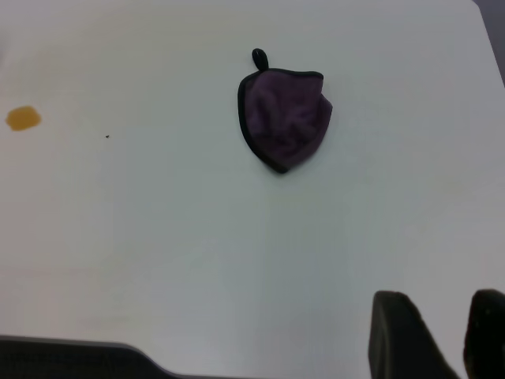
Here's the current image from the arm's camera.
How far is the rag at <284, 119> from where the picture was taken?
588 millimetres
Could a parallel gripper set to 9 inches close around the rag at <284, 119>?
yes
